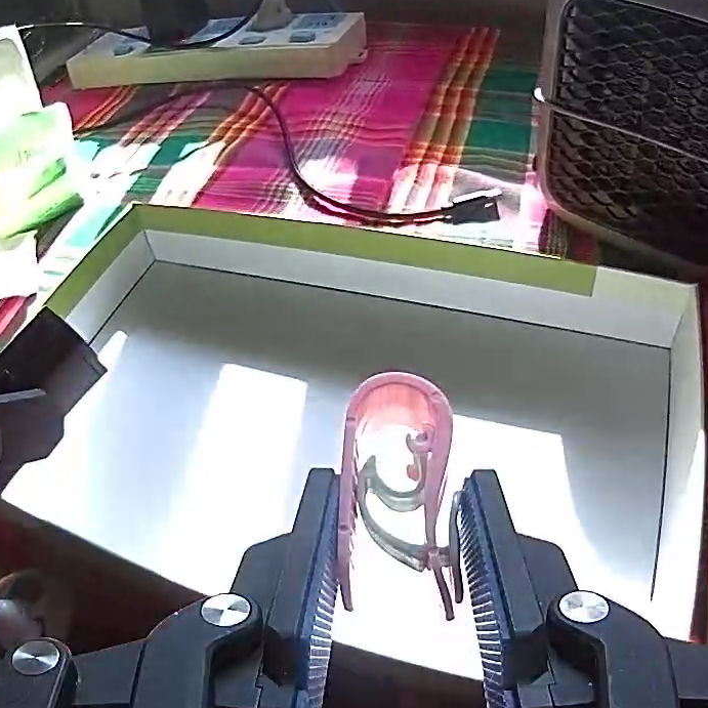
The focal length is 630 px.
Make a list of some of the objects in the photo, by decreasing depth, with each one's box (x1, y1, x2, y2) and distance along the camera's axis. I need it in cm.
- white power strip: [68, 13, 366, 89]; 40.4 cm
- white shallow box: [5, 206, 705, 678]; 24.5 cm

